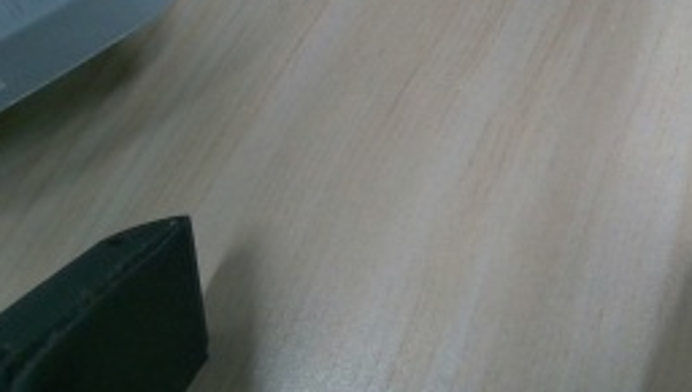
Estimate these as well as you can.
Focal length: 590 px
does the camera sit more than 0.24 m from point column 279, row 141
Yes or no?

No.

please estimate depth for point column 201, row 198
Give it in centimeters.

11 cm.

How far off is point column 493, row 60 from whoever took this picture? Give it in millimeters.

121 mm.

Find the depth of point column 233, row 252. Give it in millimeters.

107 mm.

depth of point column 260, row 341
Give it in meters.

0.10 m.

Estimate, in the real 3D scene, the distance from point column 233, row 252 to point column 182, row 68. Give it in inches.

2 in.

